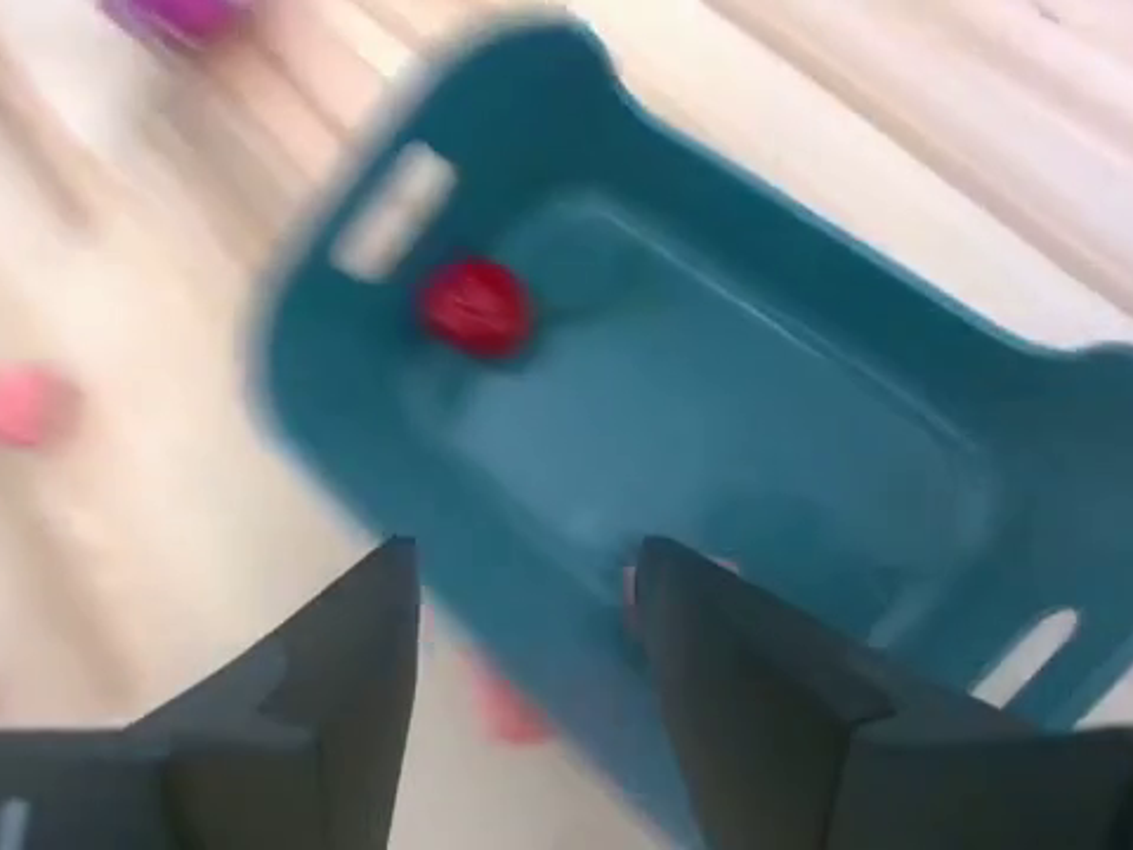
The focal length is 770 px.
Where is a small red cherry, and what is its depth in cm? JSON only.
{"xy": [475, 298], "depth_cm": 19.3}
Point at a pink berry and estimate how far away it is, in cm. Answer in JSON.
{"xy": [24, 397], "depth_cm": 25.0}
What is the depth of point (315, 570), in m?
0.219
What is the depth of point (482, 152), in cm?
18.1
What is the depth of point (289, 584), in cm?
22.2
